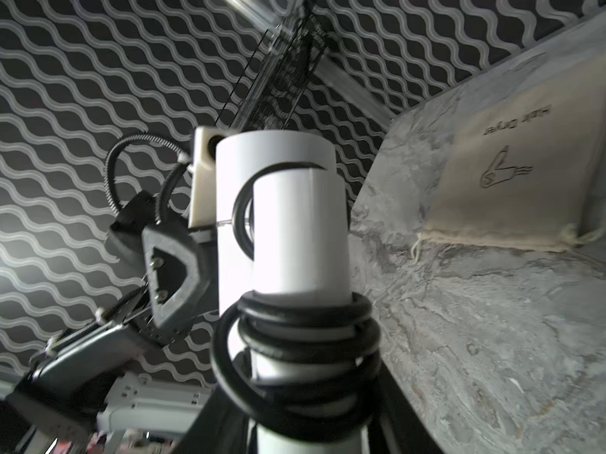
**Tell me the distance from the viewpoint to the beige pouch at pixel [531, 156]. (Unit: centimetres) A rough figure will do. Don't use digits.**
Thirty-two centimetres.

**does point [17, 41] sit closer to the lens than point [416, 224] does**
No.

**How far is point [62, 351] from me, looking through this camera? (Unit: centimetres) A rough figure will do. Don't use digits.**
Thirty-three centimetres.

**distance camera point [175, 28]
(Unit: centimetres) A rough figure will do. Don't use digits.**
Sixty-five centimetres.

